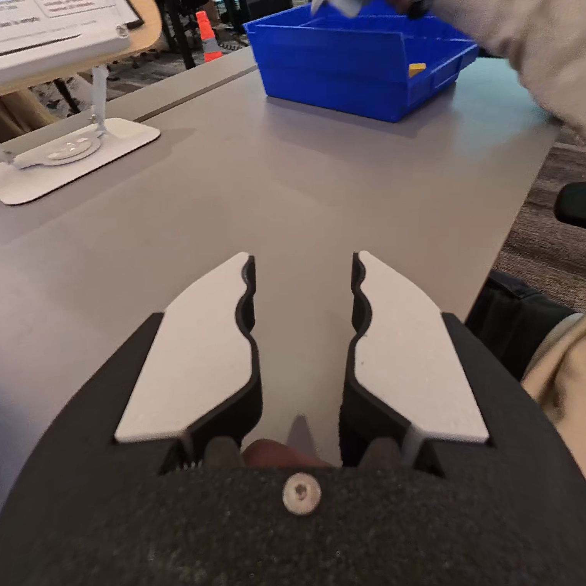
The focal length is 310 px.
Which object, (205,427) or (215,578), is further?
(205,427)

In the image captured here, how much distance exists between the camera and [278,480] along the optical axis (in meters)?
0.05

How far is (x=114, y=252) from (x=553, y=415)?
413 mm

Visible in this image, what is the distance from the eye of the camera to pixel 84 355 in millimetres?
234

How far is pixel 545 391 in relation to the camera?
0.904 ft

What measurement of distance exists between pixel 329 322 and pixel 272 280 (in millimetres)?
63

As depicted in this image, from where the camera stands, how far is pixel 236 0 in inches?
107.53

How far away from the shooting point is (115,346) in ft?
0.77

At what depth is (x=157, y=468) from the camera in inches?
2.32

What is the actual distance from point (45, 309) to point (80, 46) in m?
0.29

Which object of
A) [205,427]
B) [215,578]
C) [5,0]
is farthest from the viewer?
[5,0]

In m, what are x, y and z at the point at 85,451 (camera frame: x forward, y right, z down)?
(0.062, -0.039, 0.029)

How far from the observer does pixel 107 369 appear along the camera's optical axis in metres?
0.08

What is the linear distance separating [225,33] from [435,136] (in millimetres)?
5406

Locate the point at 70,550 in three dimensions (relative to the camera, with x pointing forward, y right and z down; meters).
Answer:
(0.047, -0.031, 0.036)

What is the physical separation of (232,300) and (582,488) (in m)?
0.09

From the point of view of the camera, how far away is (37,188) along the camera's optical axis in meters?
0.41

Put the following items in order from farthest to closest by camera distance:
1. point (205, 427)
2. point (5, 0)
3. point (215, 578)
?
point (5, 0) → point (205, 427) → point (215, 578)

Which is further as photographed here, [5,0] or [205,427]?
[5,0]

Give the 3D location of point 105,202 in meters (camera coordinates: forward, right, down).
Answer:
(0.372, -0.220, -0.109)

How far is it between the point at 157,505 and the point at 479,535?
0.157 ft

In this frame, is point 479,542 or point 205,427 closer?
point 479,542

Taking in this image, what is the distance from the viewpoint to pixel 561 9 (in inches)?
10.39
